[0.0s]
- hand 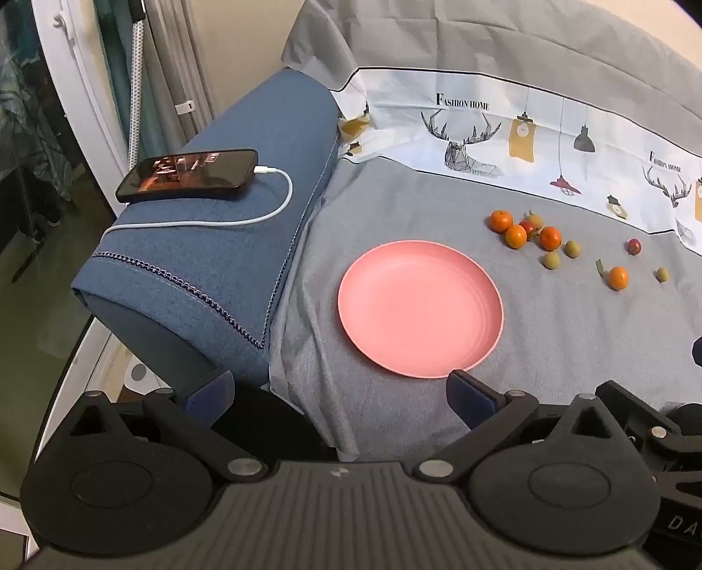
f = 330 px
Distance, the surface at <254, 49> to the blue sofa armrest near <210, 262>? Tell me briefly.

Roughly 87.8 cm in a straight line.

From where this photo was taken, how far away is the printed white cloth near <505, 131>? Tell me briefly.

Roughly 61.0 cm from the viewpoint.

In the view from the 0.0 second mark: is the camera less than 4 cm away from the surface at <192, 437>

no

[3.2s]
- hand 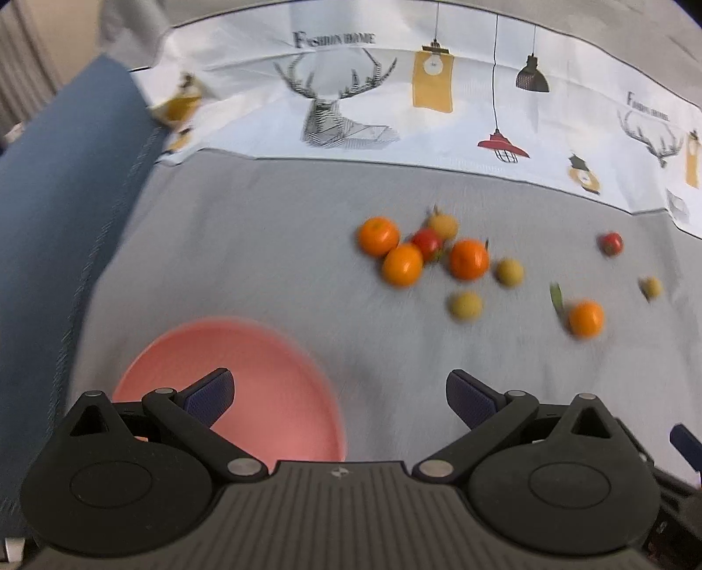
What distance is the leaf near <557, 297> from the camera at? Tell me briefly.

Looks like 28.8 cm.

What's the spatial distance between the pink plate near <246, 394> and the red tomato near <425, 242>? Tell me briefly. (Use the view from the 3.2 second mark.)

approx 21.3 cm

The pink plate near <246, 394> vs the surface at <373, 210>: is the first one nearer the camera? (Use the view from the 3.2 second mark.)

yes

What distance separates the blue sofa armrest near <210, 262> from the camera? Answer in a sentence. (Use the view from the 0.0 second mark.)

It's roughly 27.3 cm from the lens.

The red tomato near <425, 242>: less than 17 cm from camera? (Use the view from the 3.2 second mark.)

no

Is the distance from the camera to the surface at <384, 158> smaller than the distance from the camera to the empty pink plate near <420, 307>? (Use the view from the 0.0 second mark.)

no

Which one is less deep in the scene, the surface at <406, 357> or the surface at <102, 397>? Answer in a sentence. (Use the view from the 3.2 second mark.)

The surface at <102, 397> is closest.

